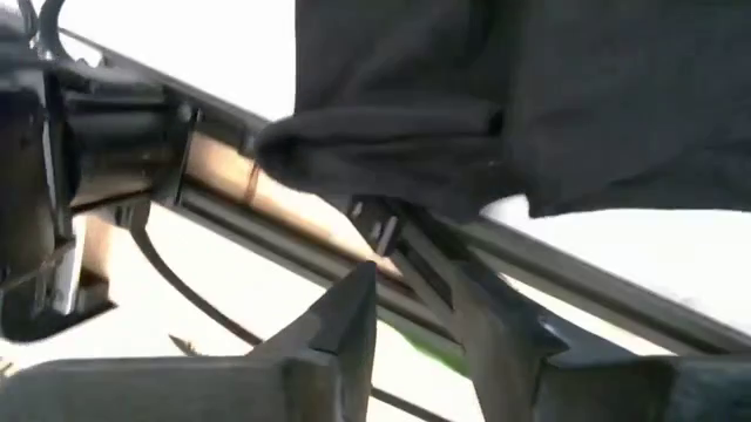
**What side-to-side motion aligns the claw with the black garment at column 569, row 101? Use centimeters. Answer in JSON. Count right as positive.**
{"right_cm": 8.1}

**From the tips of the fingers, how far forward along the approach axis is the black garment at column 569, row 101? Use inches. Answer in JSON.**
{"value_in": 3.6}

